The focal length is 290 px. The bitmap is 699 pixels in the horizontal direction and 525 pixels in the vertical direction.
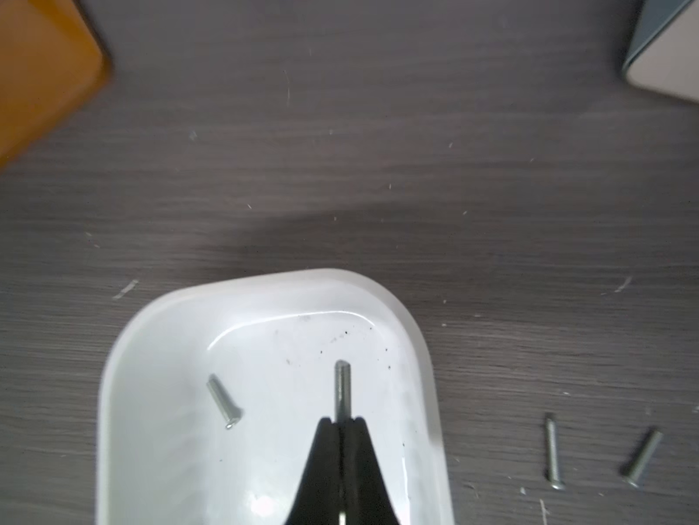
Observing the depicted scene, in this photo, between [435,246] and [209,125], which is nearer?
[435,246]

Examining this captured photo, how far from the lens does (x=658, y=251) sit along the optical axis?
18.2cm

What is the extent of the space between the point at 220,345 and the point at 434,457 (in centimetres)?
15.4

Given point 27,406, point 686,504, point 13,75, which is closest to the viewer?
point 686,504

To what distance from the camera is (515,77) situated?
8.32 inches

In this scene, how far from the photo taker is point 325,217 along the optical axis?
0.213 metres

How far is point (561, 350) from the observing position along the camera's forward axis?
0.592ft

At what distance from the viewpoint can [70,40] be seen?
258 millimetres

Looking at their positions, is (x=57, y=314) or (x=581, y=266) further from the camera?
(x=57, y=314)

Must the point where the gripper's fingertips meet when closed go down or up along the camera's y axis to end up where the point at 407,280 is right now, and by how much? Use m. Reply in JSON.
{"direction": "up", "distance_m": 0.039}

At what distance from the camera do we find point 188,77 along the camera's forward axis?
247 mm

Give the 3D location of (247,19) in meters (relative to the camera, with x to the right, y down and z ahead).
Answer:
(-0.086, -0.190, 0.249)

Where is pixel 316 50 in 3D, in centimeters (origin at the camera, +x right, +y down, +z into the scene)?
(-2.6, -15.7, 23.5)

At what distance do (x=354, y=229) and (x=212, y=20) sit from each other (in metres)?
0.213

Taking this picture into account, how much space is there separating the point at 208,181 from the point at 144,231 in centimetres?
6.1

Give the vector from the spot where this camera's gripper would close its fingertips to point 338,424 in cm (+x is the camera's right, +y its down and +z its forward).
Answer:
(-0.5, -0.5, -0.5)

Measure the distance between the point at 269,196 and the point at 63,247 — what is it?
0.173 metres

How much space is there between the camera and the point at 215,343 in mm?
208

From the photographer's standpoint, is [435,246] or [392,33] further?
[392,33]

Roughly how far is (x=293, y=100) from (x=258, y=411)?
214mm

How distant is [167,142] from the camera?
0.240 metres

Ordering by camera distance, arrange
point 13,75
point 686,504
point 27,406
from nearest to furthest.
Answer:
1. point 686,504
2. point 27,406
3. point 13,75

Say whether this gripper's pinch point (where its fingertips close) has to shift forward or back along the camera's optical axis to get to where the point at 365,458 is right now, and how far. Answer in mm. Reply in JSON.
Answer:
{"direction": "back", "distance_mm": 21}

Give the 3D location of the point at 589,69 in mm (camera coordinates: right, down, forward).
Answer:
(170, -127, 205)

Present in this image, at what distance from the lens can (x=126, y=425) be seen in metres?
0.152

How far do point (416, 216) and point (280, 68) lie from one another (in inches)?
6.21

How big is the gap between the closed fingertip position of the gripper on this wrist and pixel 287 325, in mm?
118
